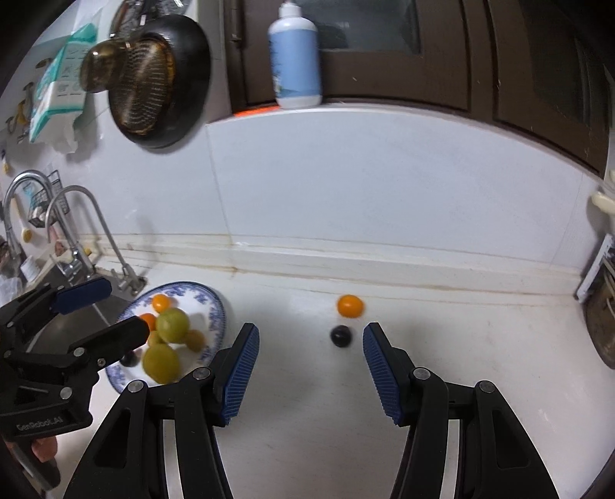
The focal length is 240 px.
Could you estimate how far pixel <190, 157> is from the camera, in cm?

29.8

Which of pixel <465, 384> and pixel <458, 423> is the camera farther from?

pixel <465, 384>

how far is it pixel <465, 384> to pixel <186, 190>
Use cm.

48.2

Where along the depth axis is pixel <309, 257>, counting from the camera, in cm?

35.2

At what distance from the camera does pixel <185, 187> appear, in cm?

33.4

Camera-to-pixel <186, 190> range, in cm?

33.7

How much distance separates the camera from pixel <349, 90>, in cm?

26.0

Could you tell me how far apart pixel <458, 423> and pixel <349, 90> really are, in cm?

43.1

